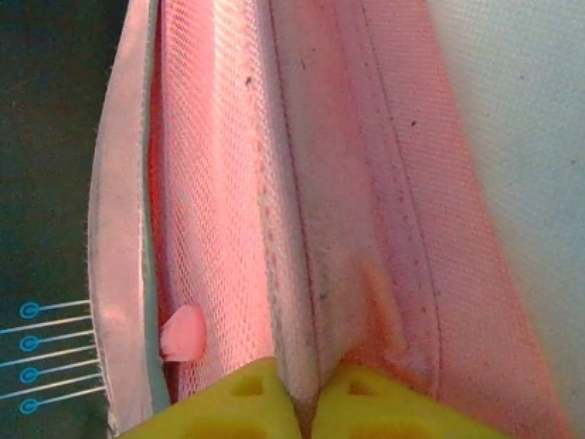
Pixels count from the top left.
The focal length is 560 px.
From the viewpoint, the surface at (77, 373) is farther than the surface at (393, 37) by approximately 19.3 inches.
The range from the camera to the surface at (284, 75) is 4.0 inches.
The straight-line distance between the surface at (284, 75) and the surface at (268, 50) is 0.2 inches.
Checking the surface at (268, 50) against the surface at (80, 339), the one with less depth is the surface at (268, 50).
